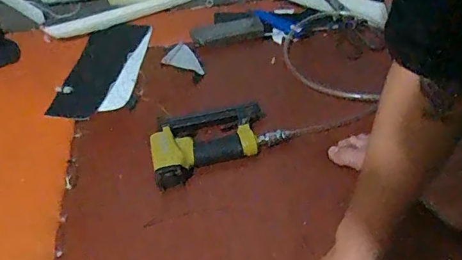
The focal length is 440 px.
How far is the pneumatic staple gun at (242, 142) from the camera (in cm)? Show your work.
Edge pixels: (155, 184), (288, 131)
Actual span ≈ 23.9 cm
Span in pixels = √((288 - 155)² + (184 - 131)²) = 143 px
Distance from the camera = focal length · actual span / span in pixels = 440 · 23.9 / 143 = 73.5 cm
